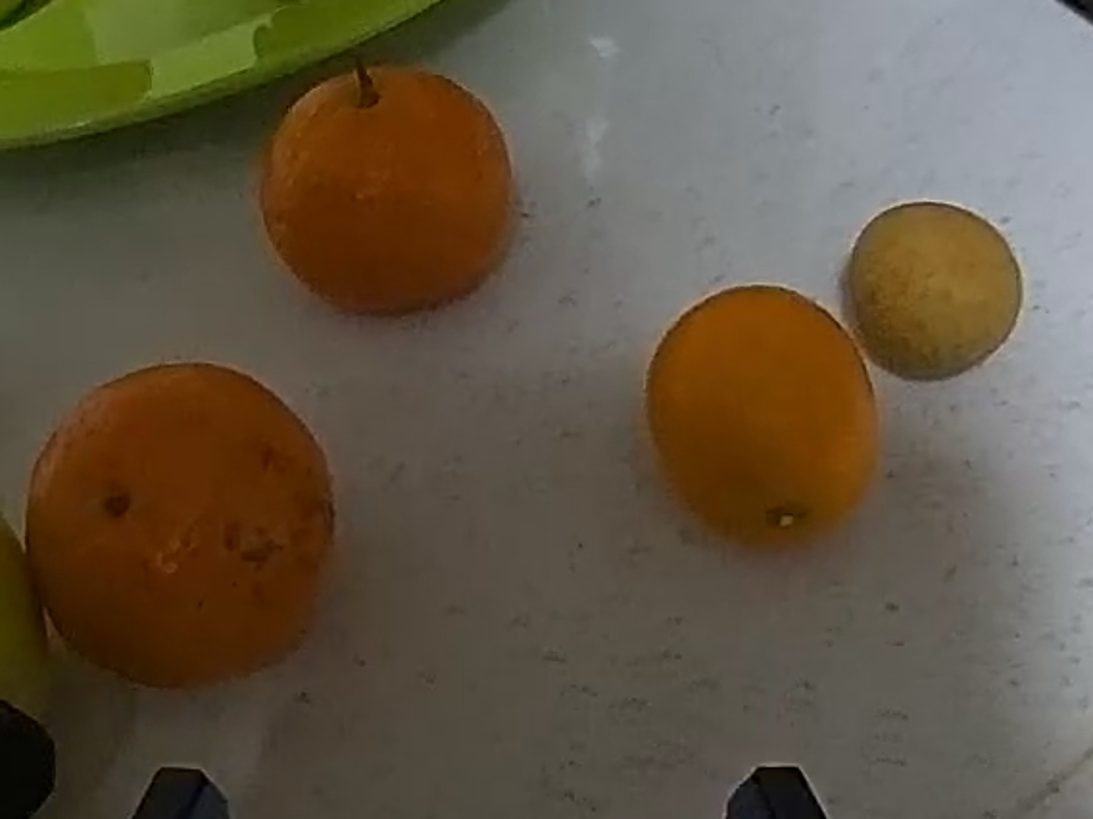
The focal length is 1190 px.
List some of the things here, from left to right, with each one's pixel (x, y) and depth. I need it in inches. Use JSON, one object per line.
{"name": "orange fruit", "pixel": [179, 520], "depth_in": 5.5}
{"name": "orange fruit", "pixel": [383, 189], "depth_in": 7.0}
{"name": "orange fruit", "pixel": [763, 408], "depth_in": 5.9}

